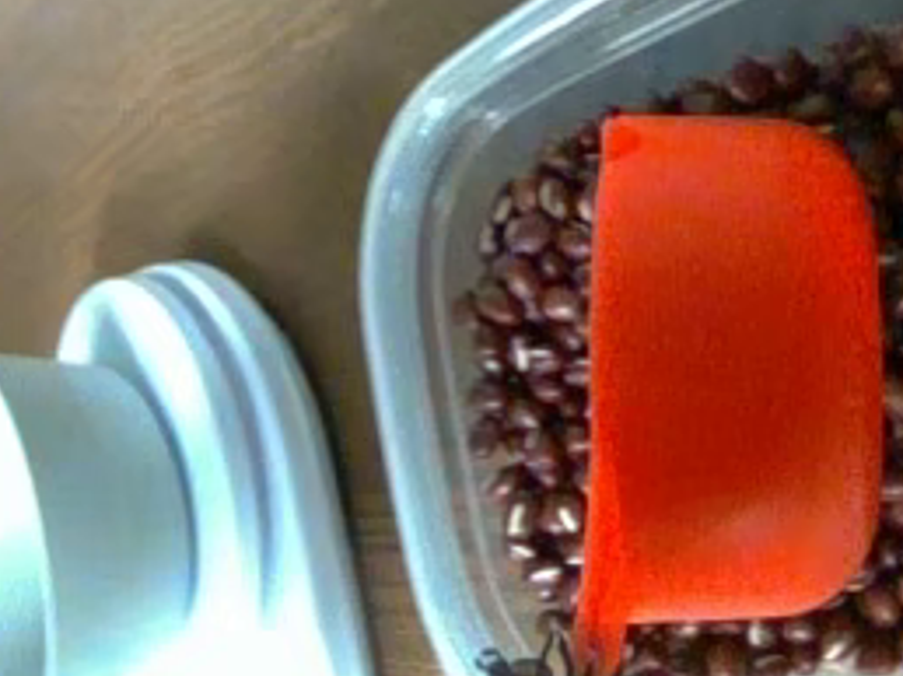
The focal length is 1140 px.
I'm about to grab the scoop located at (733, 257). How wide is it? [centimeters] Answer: To grasp the scoop located at (733, 257), the gripper must open about 3.2 centimeters.
